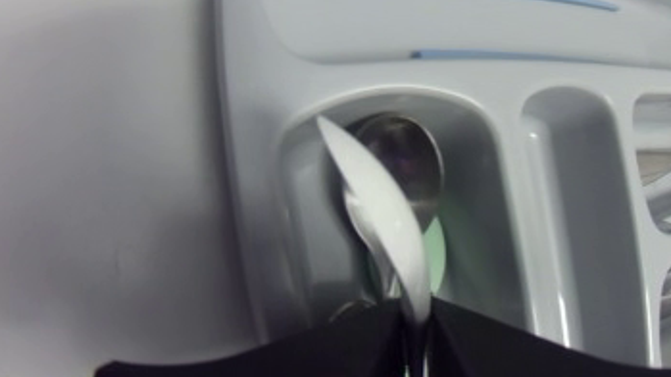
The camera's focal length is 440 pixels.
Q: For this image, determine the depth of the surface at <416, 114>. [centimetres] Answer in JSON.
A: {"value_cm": 11.7}
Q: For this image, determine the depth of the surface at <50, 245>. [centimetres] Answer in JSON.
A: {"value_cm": 10.7}
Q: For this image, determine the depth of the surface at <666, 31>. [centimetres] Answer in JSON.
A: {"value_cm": 22.2}
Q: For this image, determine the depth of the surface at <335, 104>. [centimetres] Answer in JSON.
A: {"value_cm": 10.3}
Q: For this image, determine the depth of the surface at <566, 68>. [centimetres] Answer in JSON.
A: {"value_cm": 11.8}
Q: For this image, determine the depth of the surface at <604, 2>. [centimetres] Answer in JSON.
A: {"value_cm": 19.7}
